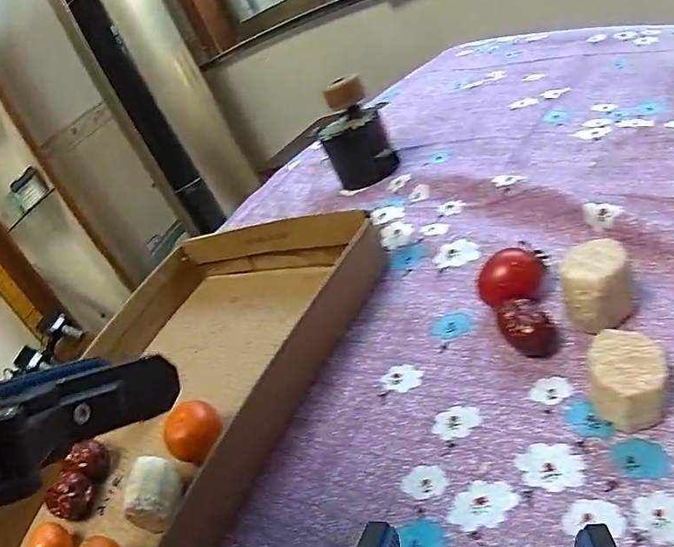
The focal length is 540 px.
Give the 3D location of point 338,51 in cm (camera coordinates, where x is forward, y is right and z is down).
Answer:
(171.8, -3.5, -75.0)

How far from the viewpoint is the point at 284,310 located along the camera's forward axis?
1.156ft

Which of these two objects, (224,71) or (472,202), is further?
(224,71)

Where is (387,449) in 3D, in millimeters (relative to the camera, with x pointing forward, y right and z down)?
(222, 21, 75)

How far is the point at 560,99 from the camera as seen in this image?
45.0cm

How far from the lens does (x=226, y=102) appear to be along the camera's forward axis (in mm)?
2217

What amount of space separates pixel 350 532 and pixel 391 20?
1.59 metres

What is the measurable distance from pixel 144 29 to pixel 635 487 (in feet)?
6.78

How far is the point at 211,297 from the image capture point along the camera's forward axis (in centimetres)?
42.6

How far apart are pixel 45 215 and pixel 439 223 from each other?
78.14 inches

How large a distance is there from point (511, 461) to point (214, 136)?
199.5cm

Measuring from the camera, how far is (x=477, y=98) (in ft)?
1.75

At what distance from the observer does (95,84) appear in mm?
1845

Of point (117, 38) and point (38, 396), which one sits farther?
point (117, 38)

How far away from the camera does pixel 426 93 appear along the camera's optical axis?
612 mm

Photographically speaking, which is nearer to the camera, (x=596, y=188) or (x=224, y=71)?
(x=596, y=188)

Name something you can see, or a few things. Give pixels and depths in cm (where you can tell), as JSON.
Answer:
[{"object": "tomato", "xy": [511, 277], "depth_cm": 24.2}, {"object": "tray", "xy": [292, 322]}, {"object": "red date", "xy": [526, 326], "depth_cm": 22.0}]

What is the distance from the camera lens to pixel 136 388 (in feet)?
0.51
